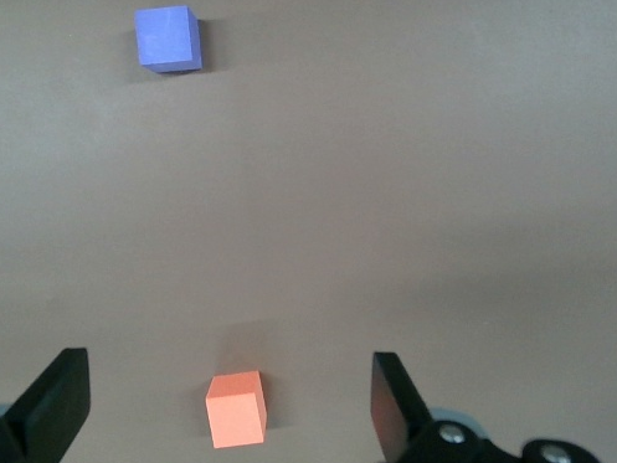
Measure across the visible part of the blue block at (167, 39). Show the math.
Physical size ≈ 6.7 cm
Opposite edges: (138, 42), (199, 36)
Size in the image = √((199 - 138)² + (42 - 36)²) = 61 px
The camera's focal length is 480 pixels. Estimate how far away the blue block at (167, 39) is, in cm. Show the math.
Distance = focal length × physical size / size in the image = 480 × 6.7 / 61 = 52.7 cm
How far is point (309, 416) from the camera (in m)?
0.623
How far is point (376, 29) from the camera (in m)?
0.571
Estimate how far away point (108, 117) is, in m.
0.595
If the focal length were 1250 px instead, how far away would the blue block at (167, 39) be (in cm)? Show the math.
Distance = focal length × physical size / size in the image = 1250 × 6.7 / 61 = 137.3 cm
